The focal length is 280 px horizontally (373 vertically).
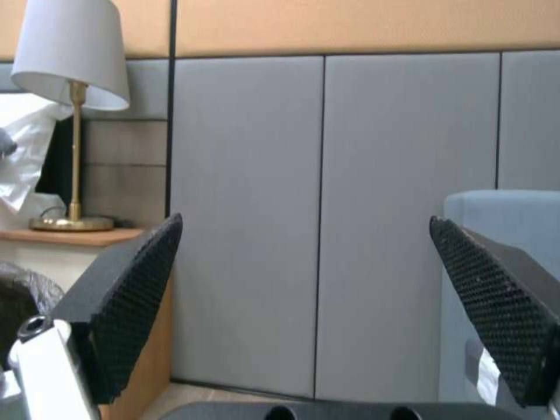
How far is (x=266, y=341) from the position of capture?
103.8 cm

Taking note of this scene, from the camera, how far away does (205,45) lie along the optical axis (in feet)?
3.324

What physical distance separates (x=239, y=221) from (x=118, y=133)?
0.551 meters

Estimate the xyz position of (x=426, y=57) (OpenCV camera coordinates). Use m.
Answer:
(0.454, -0.360, 0.868)

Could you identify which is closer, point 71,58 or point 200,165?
point 71,58

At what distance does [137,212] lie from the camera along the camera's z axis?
1095 mm

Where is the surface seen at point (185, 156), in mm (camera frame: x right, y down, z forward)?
(-349, -153, 1047)

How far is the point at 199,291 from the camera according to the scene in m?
1.067

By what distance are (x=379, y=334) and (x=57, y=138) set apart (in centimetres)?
130.4

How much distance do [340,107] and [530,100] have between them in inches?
21.54

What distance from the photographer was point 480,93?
0.843 metres

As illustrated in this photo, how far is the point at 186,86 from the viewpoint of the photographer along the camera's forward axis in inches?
40.72

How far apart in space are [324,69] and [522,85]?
22.94 inches

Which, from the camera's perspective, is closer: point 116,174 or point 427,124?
point 427,124

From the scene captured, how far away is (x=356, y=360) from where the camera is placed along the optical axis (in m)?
0.980

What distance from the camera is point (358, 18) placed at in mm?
911

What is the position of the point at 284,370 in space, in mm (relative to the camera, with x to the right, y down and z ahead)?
(16, 438, 1035)

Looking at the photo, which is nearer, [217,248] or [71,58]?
[71,58]

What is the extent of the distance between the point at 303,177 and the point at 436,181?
1.381ft

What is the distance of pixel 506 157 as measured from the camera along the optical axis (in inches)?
33.14

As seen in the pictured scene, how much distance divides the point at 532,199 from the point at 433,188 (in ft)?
0.796
